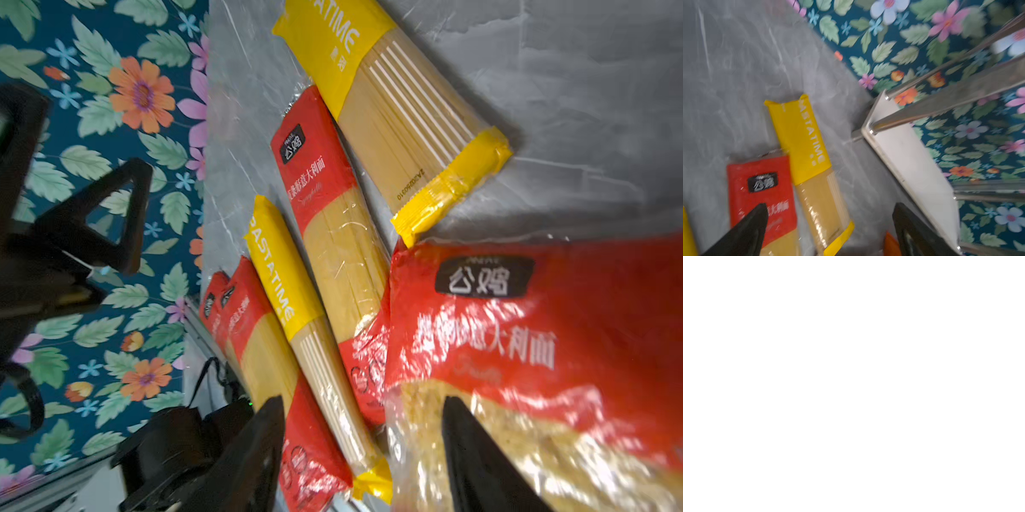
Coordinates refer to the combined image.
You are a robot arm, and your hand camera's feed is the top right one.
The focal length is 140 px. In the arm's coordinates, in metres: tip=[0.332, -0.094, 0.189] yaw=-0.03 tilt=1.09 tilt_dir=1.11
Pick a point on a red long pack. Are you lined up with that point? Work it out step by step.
Red long pack: at (762, 184)
Going straight down, the gripper lands at: (760, 208)
Gap right in the picture ≈ -0.011 m
Gap up in the picture ≈ 0.028 m
Picture right, in the arm's axes = (cos(yaw), sin(yaw)) = (cos(-0.03), sin(-0.03)) = (1.000, -0.030)
Picture up, in the arm's axes = (-sin(yaw), cos(yaw)) = (0.030, 1.000)
Move = gap right * picture right + gap up * picture up = -0.011 * (1.000, -0.030) + 0.028 * (0.030, 1.000) = (-0.010, 0.028) m
Goal = tip + move = (0.332, -0.094) + (-0.010, 0.028) = (0.322, -0.066) m
Length of the move = sqrt((-0.010)^2 + 0.028^2) = 0.030 m
Lined up (within 0.02 m)? 0.030 >= 0.02, so no
